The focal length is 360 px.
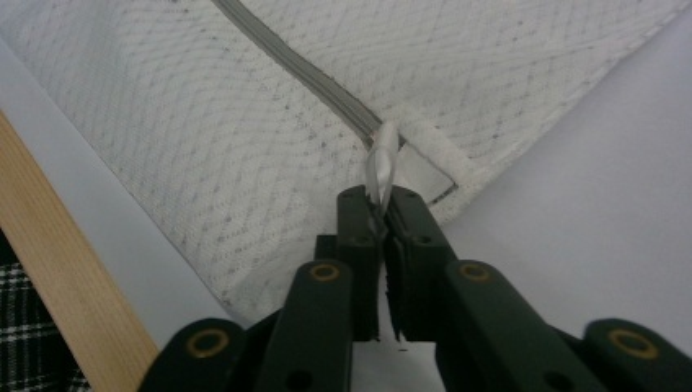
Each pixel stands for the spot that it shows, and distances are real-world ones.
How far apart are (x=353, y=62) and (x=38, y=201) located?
14.8cm

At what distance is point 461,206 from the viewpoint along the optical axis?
12.0 cm

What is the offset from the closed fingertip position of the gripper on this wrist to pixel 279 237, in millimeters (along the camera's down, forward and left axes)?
(6, 10, 31)

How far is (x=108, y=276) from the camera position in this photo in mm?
140

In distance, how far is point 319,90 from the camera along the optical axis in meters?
0.15

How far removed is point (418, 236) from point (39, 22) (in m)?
0.21

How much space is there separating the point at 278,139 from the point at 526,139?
92 mm

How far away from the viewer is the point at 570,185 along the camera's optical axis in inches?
5.27

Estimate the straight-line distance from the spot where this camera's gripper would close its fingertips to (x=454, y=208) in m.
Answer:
0.03

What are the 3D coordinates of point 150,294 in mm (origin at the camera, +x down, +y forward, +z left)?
(38, 137, 75)

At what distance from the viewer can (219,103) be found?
147 mm

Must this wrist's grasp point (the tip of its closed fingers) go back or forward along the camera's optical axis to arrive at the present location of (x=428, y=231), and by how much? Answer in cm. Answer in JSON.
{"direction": "back", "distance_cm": 3.0}

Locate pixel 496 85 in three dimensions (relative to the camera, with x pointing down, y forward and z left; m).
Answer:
(-0.041, 0.131, -0.056)

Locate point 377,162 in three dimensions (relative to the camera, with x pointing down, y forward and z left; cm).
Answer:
(-1.1, 11.5, -1.1)

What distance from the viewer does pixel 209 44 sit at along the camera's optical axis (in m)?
0.16

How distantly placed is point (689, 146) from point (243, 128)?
172 millimetres

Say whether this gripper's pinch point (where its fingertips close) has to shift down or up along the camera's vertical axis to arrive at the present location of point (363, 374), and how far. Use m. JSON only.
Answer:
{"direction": "down", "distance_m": 0.054}

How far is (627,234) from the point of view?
12.6 cm

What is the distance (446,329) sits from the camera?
0.221ft

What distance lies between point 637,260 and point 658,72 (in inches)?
3.15

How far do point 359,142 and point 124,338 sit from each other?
117mm

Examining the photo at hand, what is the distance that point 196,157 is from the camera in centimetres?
13.5
